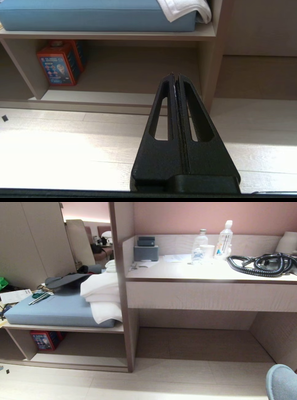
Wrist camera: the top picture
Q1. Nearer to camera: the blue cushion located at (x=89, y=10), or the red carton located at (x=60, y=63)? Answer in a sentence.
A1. Of the blue cushion located at (x=89, y=10) and the red carton located at (x=60, y=63), the camera is closer to the blue cushion.

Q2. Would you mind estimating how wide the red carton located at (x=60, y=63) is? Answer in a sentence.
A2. The red carton located at (x=60, y=63) is approximately 15.6 centimetres in width.

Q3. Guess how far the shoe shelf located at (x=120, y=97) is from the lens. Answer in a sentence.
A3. Measured from the camera, the shoe shelf located at (x=120, y=97) is 96.3 centimetres away.

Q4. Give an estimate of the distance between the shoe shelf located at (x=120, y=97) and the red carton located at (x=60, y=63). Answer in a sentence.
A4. The straight-line distance between the shoe shelf located at (x=120, y=97) and the red carton located at (x=60, y=63) is 32.3 centimetres.

